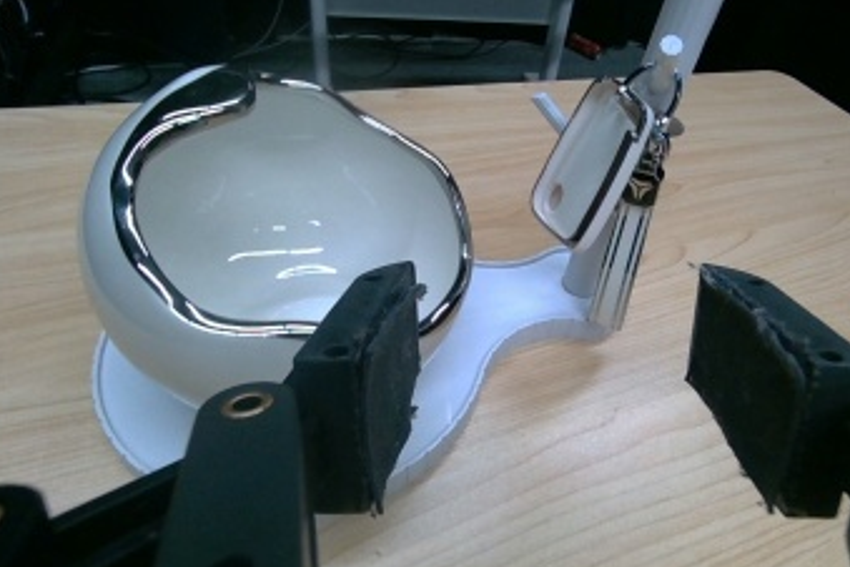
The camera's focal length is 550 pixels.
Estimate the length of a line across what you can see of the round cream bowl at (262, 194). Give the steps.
True span ≈ 13.1 cm
Edge pixels: (82, 259), (454, 186)
Apparent span = √((454 − 82)² + (259 − 186)²) = 379 px
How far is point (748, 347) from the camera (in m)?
0.083
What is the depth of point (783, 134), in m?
0.518
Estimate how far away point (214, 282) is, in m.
0.222
